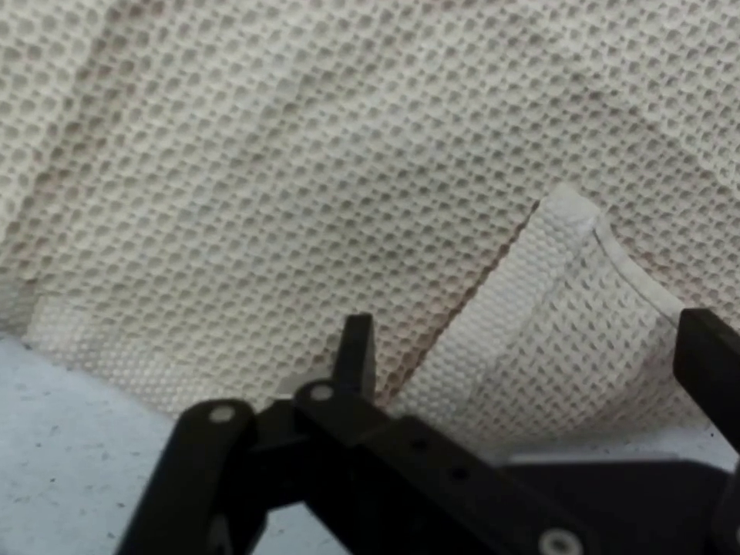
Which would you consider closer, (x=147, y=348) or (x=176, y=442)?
(x=176, y=442)

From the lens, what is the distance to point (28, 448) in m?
0.189

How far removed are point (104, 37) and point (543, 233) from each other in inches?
4.93

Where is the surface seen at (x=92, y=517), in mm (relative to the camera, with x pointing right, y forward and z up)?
(-92, 199, -81)

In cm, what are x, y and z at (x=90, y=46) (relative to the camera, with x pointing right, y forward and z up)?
(-6.9, 14.5, 5.7)

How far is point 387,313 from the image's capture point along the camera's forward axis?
172mm

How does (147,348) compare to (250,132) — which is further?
(147,348)

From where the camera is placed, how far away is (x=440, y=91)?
149 mm

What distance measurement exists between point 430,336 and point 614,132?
0.081 meters

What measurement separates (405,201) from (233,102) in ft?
0.171

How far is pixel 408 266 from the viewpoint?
0.547ft

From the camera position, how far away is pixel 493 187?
159mm

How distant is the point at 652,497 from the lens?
0.266 feet

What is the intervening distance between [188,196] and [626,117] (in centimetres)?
12.3

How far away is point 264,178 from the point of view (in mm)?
158

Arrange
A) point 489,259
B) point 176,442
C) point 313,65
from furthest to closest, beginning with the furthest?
point 489,259 → point 313,65 → point 176,442

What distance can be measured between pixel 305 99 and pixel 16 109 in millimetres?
73

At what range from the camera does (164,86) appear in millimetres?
150

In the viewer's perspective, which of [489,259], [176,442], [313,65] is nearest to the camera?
[176,442]

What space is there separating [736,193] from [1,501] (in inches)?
9.91

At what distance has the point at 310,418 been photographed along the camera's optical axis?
10.5cm

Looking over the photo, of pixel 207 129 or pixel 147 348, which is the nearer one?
pixel 207 129

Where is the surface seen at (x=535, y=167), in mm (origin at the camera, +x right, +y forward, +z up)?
(48, 159, 32)
